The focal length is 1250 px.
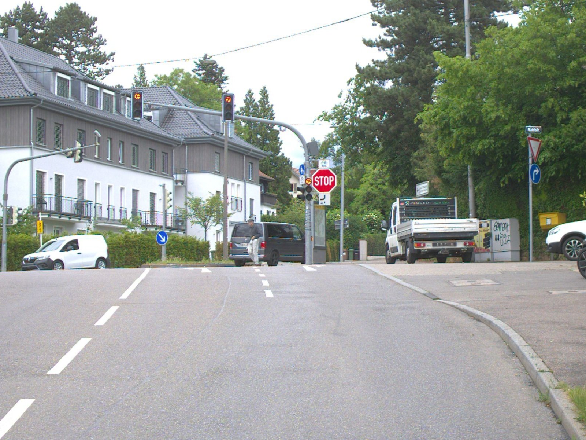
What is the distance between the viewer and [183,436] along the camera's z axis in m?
8.47

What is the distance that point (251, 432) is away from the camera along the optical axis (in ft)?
28.6

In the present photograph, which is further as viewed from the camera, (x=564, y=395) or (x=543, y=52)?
(x=543, y=52)

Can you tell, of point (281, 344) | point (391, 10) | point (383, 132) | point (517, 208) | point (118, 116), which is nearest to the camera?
point (281, 344)

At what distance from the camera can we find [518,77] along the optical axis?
3841 cm

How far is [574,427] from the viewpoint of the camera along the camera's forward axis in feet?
28.7

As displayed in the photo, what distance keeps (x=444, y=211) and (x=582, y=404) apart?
3300 cm

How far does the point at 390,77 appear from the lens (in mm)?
53748

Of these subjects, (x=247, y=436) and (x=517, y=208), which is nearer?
(x=247, y=436)

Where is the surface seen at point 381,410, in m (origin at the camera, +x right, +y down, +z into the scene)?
(0.67, 1.44, 9.55)

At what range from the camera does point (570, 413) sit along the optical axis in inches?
359

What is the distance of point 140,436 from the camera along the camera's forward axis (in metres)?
8.46

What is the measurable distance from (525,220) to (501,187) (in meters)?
1.73

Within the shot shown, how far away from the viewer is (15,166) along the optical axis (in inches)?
2801

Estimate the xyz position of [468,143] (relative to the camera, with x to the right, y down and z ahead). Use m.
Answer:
(5.64, -2.45, 40.32)

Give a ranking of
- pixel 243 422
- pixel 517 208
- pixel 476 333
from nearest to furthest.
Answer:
1. pixel 243 422
2. pixel 476 333
3. pixel 517 208

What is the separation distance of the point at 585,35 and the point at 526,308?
20.6 m

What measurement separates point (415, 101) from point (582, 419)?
147 ft

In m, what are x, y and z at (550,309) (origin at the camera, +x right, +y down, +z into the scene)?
(3.69, 1.27, 18.03)

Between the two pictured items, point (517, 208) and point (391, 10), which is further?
point (391, 10)

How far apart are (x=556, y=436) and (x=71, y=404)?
3723 mm

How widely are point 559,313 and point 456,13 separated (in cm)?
3806

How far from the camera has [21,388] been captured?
416 inches
